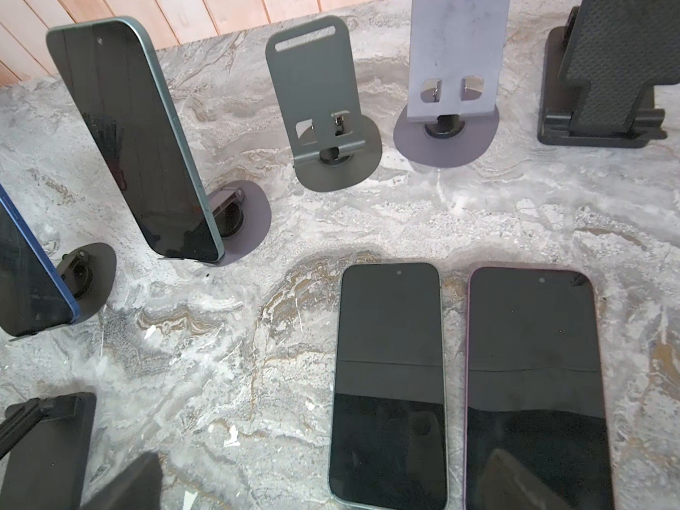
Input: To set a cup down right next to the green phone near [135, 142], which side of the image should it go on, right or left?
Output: left
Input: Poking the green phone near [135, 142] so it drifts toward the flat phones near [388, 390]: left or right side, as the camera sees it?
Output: left
